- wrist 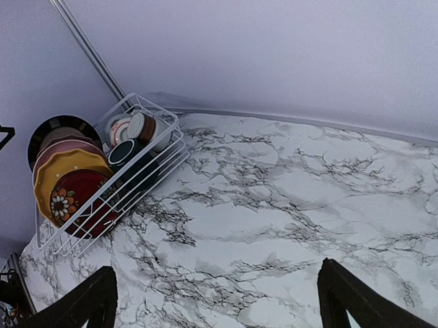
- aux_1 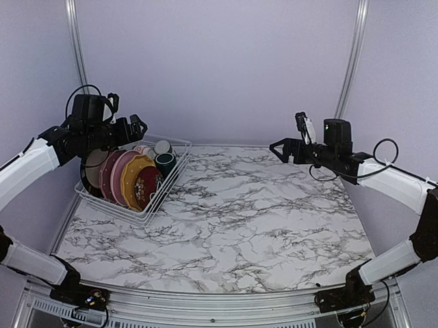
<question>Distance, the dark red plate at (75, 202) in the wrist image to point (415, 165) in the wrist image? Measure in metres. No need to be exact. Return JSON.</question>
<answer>{"answer_m": 0.67}</answer>
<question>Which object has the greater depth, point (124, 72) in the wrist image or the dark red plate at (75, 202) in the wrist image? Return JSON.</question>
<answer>{"answer": "point (124, 72) in the wrist image"}</answer>
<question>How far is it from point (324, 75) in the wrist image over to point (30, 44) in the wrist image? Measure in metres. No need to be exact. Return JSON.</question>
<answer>{"answer_m": 0.86}</answer>
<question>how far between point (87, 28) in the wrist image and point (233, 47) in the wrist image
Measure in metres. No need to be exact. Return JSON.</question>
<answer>{"answer_m": 0.55}</answer>
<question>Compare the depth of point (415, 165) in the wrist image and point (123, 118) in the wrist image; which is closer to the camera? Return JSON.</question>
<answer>{"answer": "point (415, 165) in the wrist image"}</answer>
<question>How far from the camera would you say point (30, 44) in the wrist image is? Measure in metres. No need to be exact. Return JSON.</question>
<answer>{"answer_m": 0.55}</answer>
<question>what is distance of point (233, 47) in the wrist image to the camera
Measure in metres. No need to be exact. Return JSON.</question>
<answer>{"answer_m": 0.45}</answer>
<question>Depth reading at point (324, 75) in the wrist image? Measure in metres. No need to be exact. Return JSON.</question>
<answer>{"answer_m": 0.39}</answer>
